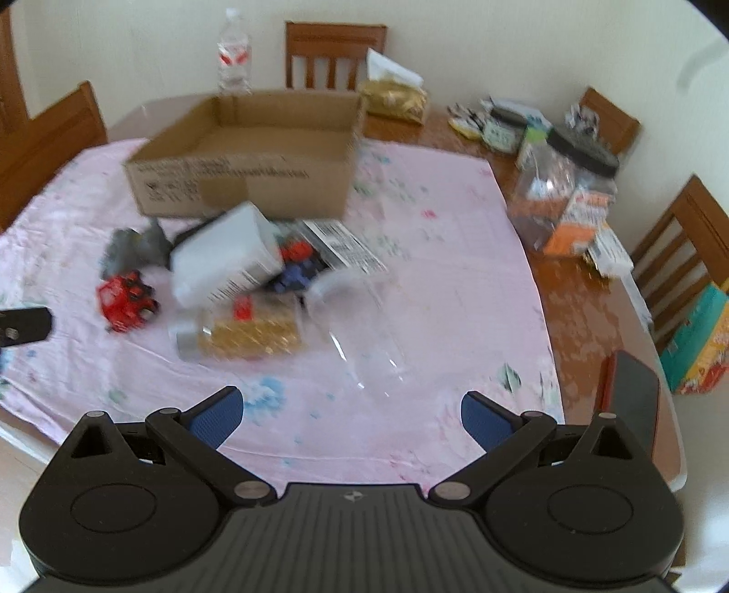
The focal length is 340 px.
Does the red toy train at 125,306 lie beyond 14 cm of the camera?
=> Yes.
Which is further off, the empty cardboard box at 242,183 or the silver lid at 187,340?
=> The empty cardboard box is farther.
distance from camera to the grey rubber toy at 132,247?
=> Close to 27.1 cm.
